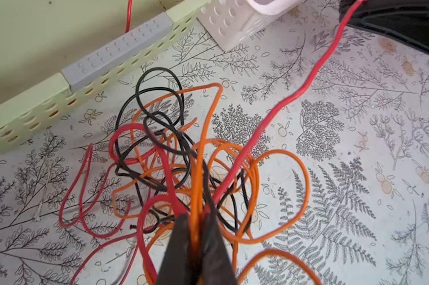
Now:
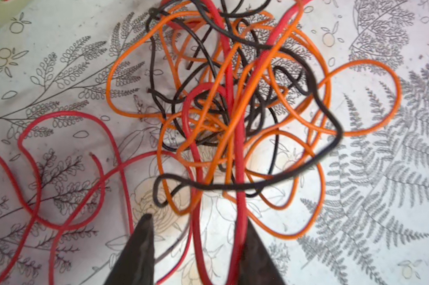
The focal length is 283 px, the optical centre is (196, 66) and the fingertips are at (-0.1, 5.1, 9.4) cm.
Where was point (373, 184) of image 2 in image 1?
[313, 239]
